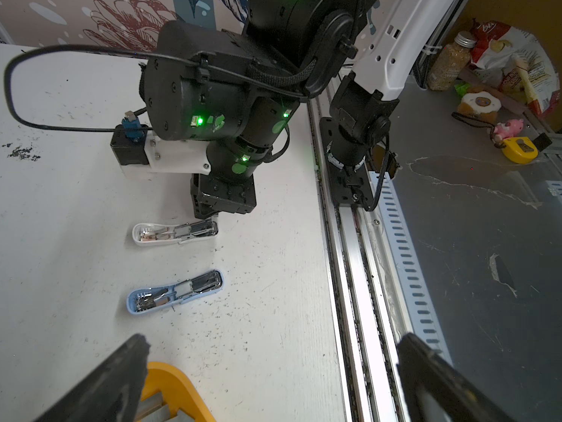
From the fingertips, the distance to the yellow tray @ 166,379 comes to 21.4 cm.
